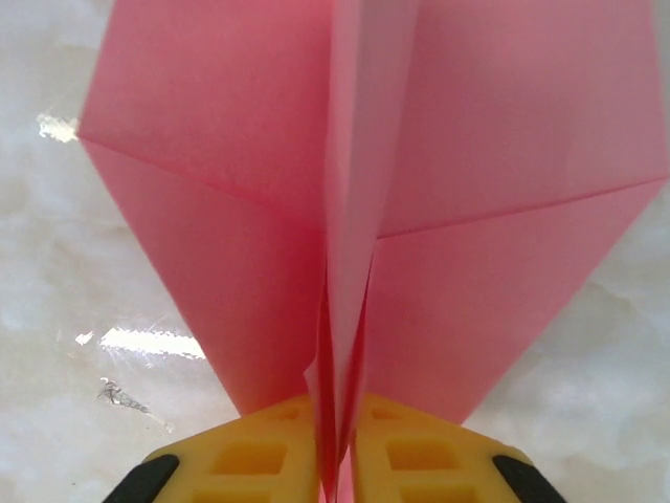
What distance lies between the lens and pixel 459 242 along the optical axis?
0.099 meters

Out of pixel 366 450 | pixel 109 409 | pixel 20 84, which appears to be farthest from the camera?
pixel 109 409

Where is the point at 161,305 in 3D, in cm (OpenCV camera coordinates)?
(-4.2, 1.2, 10.0)

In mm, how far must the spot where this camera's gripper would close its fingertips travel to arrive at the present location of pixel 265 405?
23

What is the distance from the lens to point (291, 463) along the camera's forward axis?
0.202 feet

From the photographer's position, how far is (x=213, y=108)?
92mm

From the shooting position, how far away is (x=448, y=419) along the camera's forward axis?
0.352 feet

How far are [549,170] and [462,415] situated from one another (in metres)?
0.065

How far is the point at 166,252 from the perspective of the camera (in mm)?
98

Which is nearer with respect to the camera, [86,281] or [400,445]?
[400,445]

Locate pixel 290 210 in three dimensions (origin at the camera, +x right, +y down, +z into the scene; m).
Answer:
(-0.011, -0.011, 0.098)

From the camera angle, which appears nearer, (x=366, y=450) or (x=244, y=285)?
(x=366, y=450)

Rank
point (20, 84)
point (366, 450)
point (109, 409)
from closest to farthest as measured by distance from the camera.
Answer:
point (366, 450)
point (20, 84)
point (109, 409)

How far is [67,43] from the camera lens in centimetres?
8.5

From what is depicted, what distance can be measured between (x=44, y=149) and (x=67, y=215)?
0.015m

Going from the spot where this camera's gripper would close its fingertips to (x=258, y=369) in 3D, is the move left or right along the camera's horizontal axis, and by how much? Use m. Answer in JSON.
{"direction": "left", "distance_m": 0.020}

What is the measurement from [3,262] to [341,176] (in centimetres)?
8.3

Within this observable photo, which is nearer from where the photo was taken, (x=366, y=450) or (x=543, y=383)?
(x=366, y=450)

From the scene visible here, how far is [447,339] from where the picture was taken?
10.3cm

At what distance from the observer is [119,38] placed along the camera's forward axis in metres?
0.085

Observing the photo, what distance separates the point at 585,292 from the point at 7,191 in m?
0.137

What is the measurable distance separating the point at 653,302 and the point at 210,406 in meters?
0.114

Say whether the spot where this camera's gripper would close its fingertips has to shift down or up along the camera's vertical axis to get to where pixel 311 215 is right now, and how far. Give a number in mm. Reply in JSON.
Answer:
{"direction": "up", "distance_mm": 45}

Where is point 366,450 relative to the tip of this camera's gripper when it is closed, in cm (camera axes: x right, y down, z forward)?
(0.4, -0.5, -2.8)

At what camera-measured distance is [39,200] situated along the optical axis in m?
0.093

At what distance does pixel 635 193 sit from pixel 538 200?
0.071ft

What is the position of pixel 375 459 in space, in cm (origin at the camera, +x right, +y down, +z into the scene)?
(0.6, 3.1, 6.2)
